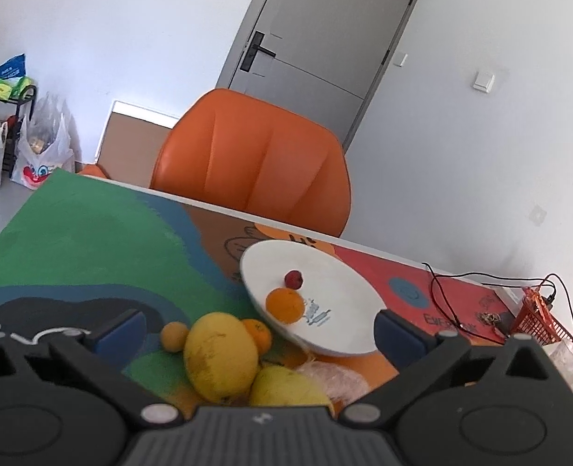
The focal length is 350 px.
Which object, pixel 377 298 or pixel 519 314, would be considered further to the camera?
pixel 519 314

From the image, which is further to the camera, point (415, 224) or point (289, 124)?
point (415, 224)

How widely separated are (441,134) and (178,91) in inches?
52.94

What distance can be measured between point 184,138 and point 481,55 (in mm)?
1310

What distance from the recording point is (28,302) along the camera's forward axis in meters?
0.24

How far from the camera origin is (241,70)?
1720 millimetres

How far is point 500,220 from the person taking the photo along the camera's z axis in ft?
3.36

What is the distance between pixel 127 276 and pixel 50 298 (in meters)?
0.09

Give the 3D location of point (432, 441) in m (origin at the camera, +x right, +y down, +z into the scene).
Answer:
(0.027, 0.037, 0.050)

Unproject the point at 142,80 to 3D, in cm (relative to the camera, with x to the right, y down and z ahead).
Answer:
(-75.9, -81.8, 160.9)

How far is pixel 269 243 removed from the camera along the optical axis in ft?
1.49

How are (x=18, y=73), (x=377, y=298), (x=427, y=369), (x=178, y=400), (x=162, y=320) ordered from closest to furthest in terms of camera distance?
(x=427, y=369) → (x=178, y=400) → (x=162, y=320) → (x=377, y=298) → (x=18, y=73)

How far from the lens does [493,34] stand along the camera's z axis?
3.672 feet

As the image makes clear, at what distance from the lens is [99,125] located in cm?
166.1

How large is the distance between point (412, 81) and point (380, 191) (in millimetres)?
628

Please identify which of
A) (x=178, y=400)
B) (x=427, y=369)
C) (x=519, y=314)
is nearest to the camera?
(x=427, y=369)

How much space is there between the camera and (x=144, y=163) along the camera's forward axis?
1.70 metres

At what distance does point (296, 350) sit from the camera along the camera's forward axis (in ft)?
1.18

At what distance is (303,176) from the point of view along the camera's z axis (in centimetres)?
84.8

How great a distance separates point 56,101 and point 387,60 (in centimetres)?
194.5

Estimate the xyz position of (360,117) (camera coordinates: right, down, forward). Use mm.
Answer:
(458, -703, 2010)

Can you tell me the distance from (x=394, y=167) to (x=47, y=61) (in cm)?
194.0

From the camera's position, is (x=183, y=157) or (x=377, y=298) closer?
(x=377, y=298)
